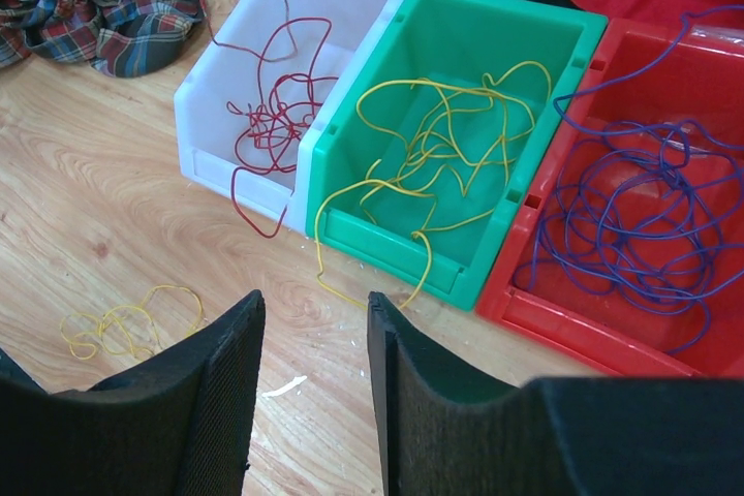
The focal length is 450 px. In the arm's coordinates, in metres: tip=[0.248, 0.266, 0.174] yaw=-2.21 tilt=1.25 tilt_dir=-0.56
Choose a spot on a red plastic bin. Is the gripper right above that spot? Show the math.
Red plastic bin: pixel (711, 83)
Spot straight below the gripper: (384, 361)
Error right in the picture: about 0.193 m
Error up in the picture: about 0.135 m
Picture right, in the arm's axes = (cos(yaw), sin(yaw)) = (cos(-2.21), sin(-2.21)) = (-0.597, -0.803)
Picture up, in the arm's axes = (-sin(yaw), cos(yaw)) = (0.803, -0.597)
Move = error right * picture right + error up * picture up = 0.193 * (-0.597, -0.803) + 0.135 * (0.803, -0.597) = (-0.007, -0.236) m
Goal = tip + move = (0.248, 0.266) + (-0.007, -0.236) = (0.241, 0.030) m
Distance to move = sqrt((-0.007)^2 + (-0.236)^2) = 0.236 m
Lined up (within 0.02 m)? 0.236 >= 0.02, so no
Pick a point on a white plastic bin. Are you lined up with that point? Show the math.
White plastic bin: pixel (218, 83)
Spot straight below the gripper: (384, 361)
Error right in the picture: about -0.108 m
Error up in the picture: about 0.197 m
Picture right, in the arm's axes = (cos(yaw), sin(yaw)) = (cos(-2.21), sin(-2.21)) = (-0.597, -0.803)
Picture up, in the arm's axes = (-sin(yaw), cos(yaw)) = (0.803, -0.597)
Move = error right * picture right + error up * picture up = -0.108 * (-0.597, -0.803) + 0.197 * (0.803, -0.597) = (0.223, -0.031) m
Goal = tip + move = (0.248, 0.266) + (0.223, -0.031) = (0.471, 0.235) m
Distance to move = sqrt(0.223^2 + (-0.031)^2) = 0.225 m
Lined up (within 0.02 m)? 0.225 >= 0.02, so no
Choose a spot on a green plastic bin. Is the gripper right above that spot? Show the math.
Green plastic bin: pixel (453, 40)
Spot straight below the gripper: (384, 361)
Error right in the picture: about 0.063 m
Error up in the picture: about 0.212 m
Picture right, in the arm's axes = (cos(yaw), sin(yaw)) = (cos(-2.21), sin(-2.21)) = (-0.597, -0.803)
Picture up, in the arm's axes = (-sin(yaw), cos(yaw)) = (0.803, -0.597)
Move = error right * picture right + error up * picture up = 0.063 * (-0.597, -0.803) + 0.212 * (0.803, -0.597) = (0.133, -0.177) m
Goal = tip + move = (0.248, 0.266) + (0.133, -0.177) = (0.381, 0.089) m
Distance to move = sqrt(0.133^2 + (-0.177)^2) = 0.221 m
Lined up (within 0.02 m)? 0.221 >= 0.02, so no
